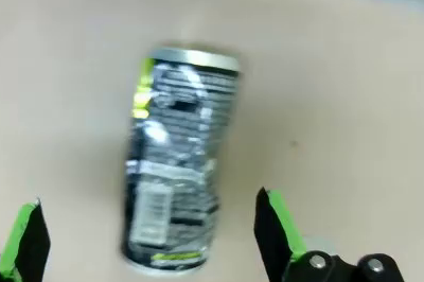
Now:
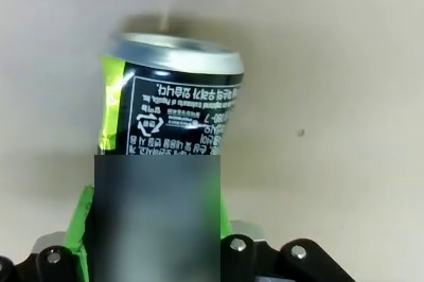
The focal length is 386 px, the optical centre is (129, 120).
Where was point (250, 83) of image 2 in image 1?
[257, 101]
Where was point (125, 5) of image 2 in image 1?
[172, 37]
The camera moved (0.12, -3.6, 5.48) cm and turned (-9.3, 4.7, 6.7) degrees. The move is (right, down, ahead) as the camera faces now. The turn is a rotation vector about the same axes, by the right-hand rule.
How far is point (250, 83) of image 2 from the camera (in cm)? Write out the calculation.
Match in image 1: (257, 101)
Lens distortion: too large to triangulate
Depth by eye ≈ 14.9 cm
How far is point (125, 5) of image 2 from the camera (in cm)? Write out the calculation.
Match in image 1: (172, 37)
Lens distortion: small
Without the rotation = (172, 37) rotated by (9.3, -4.7, -6.7) degrees = (127, -34)
Disparity in y = -34 - 5 = -39 px
Pixels from centre = -34 - 120 = -154 px
Depth = (focal length · move down - pixels from centre · move ahead) / disparity = (386 · (-3.6) - (-154) · 5.48) / (-39) = (-1389.6 - (-843.92)) / (-39) = -545.68 / (-39) = 14.0 cm
